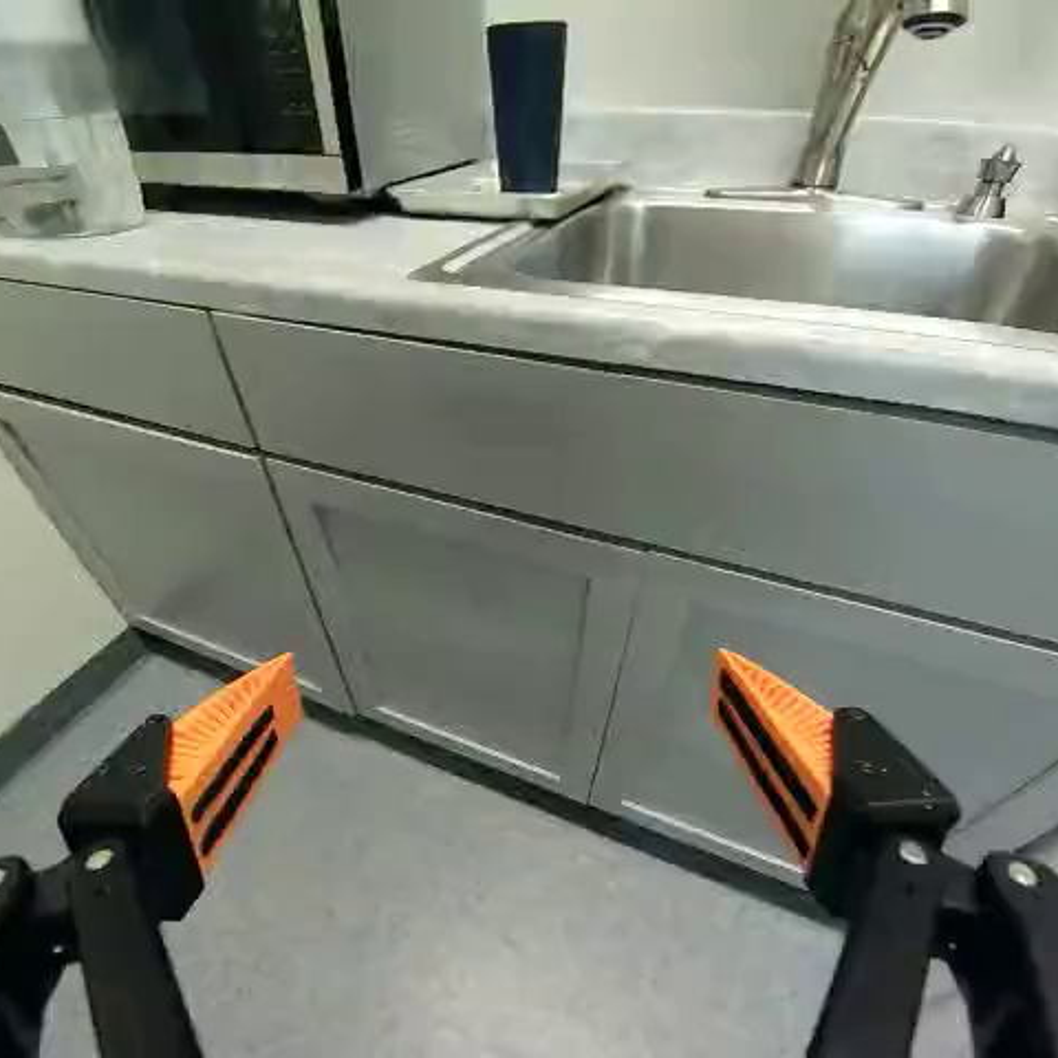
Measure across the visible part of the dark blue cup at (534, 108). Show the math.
Physical size ≈ 7.8 cm
Opposite edges: (494, 108), (563, 108)
Apparent size = 563 − 494 = 69 px
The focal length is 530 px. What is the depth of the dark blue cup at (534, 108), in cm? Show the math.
Distance from the camera = focal length × physical size ÷ apparent size = 530 × 7.8 ÷ 69 = 59.9 cm
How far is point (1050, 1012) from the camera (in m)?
0.08
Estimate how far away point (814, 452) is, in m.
0.37
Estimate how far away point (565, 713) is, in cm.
72.9
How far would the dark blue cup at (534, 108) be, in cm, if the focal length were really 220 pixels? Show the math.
Distance from the camera = focal length × physical size ÷ apparent size = 220 × 7.8 ÷ 69 = 24.9 cm
